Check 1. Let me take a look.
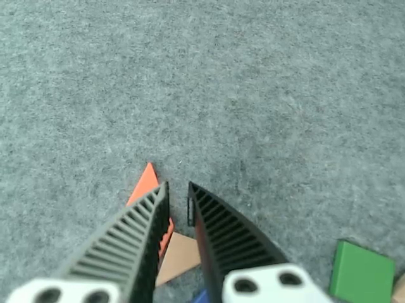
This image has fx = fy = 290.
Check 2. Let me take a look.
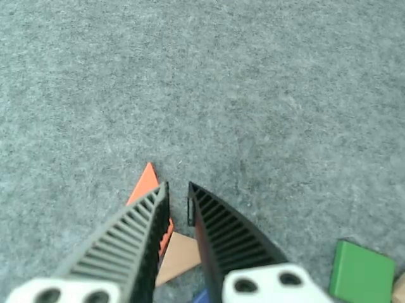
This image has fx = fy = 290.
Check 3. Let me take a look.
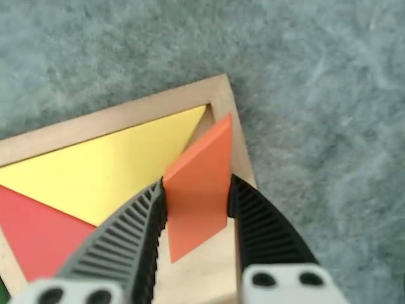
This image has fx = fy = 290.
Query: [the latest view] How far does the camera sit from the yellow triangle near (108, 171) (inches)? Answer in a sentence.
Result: Looking through the camera, the yellow triangle near (108, 171) is about 4.9 inches away.
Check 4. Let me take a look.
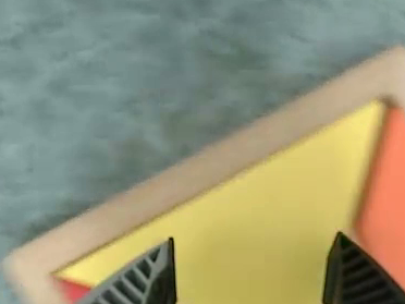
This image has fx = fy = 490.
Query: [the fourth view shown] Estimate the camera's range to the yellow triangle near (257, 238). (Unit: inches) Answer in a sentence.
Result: Relative to the camera, the yellow triangle near (257, 238) sits at a depth of 5.1 inches.
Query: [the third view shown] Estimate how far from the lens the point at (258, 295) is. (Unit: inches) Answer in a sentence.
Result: The point at (258, 295) has a depth from the camera of 2.7 inches.
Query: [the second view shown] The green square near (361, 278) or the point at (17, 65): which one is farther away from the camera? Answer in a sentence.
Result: Between the green square near (361, 278) and the point at (17, 65), the more distant from the lens is the point at (17, 65).
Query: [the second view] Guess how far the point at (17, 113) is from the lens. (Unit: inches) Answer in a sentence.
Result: The point at (17, 113) sits 8.3 inches from the camera.
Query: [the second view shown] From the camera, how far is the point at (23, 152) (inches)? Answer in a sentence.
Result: From the lens, the point at (23, 152) is about 7.9 inches away.
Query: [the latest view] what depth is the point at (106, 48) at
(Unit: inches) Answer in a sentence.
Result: Relative to the camera, the point at (106, 48) sits at a depth of 5.7 inches.
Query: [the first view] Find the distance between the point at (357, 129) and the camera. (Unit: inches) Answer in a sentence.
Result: Looking through the camera, the point at (357, 129) is about 9.2 inches away.
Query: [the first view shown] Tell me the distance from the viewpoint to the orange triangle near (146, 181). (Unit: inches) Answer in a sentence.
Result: The camera is separated from the orange triangle near (146, 181) by 7.5 inches.
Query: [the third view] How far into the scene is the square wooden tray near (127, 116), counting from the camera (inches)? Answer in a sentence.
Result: The square wooden tray near (127, 116) sits 4.8 inches from the camera.
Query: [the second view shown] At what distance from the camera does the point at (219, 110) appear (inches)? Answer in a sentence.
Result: Seen from the camera, the point at (219, 110) lies at a depth of 9.0 inches.
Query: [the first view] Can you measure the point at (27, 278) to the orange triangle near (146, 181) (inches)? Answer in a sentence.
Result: distance from the point at (27, 278) to the orange triangle near (146, 181) is roughly 3.5 inches
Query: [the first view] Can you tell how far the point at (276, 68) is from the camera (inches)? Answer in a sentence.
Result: From where the picture was taken, the point at (276, 68) is about 9.9 inches away.
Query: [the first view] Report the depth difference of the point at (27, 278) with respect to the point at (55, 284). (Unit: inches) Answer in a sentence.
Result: How much farther the point at (27, 278) is than the point at (55, 284) from the camera: 4.0 inches.
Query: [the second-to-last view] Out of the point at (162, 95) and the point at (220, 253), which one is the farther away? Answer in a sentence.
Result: Of the point at (162, 95) and the point at (220, 253), the more remote from the camera is the point at (220, 253).
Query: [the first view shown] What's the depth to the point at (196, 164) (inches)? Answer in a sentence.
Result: The estimated depth of the point at (196, 164) from the camera is 8.2 inches.
